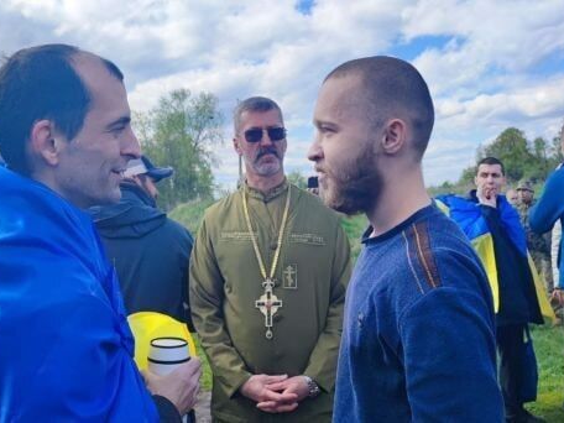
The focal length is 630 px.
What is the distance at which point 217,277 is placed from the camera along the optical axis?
3.52 m

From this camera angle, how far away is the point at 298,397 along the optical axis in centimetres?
326

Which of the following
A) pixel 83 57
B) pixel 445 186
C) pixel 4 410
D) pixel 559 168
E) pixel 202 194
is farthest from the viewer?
pixel 202 194

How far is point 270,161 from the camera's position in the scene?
142 inches

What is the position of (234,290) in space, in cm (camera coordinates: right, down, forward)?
(-26, 43, 347)

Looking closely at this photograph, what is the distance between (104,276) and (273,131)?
2.00 metres

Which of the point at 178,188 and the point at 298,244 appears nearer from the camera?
the point at 298,244

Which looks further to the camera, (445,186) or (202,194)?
(202,194)

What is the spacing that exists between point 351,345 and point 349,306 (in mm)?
163

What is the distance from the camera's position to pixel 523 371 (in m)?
5.75

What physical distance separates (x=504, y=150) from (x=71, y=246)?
83.1ft

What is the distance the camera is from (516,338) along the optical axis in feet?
19.1

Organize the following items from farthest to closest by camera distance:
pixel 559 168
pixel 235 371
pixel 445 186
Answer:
1. pixel 445 186
2. pixel 559 168
3. pixel 235 371

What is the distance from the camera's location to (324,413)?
3.34 meters

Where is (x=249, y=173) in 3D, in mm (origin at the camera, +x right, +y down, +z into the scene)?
(-190, -219, 3669)

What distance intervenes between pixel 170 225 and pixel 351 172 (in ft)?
6.33

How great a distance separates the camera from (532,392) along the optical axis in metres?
5.78

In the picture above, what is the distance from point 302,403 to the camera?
10.9ft

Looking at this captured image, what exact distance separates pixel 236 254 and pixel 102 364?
2.06 metres

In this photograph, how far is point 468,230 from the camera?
5.73 metres

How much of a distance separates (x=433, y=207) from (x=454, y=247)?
222 millimetres

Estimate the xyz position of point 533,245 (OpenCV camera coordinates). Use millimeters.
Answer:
(3711, 502, 9342)

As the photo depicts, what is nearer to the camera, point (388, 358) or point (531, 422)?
point (388, 358)
